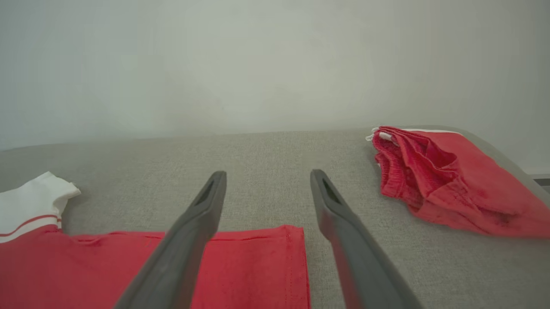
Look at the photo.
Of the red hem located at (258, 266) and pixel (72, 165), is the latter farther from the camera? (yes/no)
Yes.
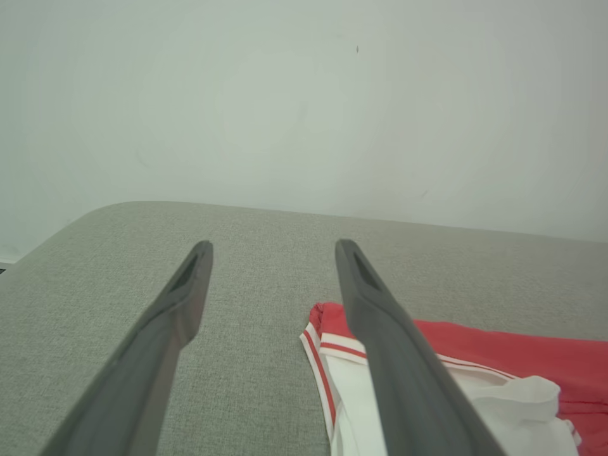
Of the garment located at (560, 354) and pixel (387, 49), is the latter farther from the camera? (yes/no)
Yes.
